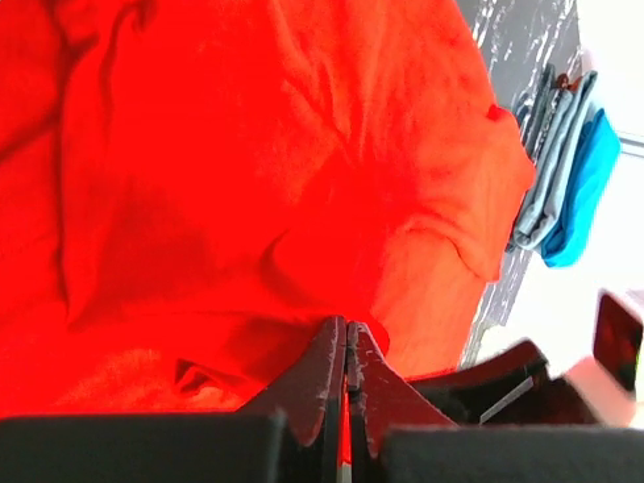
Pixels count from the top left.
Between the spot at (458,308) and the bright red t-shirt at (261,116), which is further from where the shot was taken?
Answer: The spot at (458,308)
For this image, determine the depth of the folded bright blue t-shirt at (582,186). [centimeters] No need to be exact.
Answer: About 62 cm
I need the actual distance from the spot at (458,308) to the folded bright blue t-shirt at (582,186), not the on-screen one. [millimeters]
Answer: About 251 mm
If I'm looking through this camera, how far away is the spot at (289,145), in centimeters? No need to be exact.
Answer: About 20 cm
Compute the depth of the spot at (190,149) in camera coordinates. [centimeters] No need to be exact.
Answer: About 16 cm
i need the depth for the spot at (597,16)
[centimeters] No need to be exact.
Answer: About 55 cm
